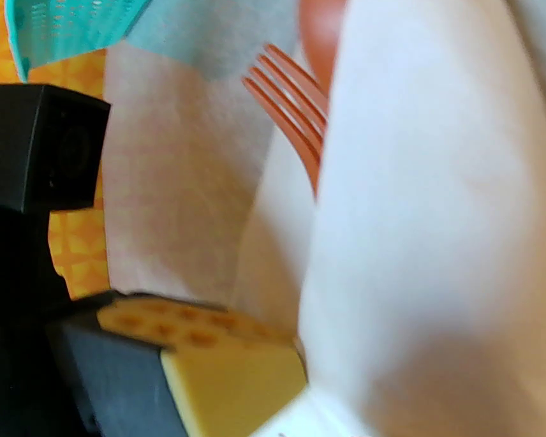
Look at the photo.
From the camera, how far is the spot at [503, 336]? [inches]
Around 2.5 in.
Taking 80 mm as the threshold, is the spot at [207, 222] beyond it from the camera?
Yep.
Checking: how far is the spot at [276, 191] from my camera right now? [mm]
Around 134 mm.
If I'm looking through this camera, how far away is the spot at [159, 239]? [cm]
Around 27.6 cm.
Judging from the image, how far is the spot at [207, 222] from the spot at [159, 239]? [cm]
Around 9.4 cm.
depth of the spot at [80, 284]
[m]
Around 0.575 m.
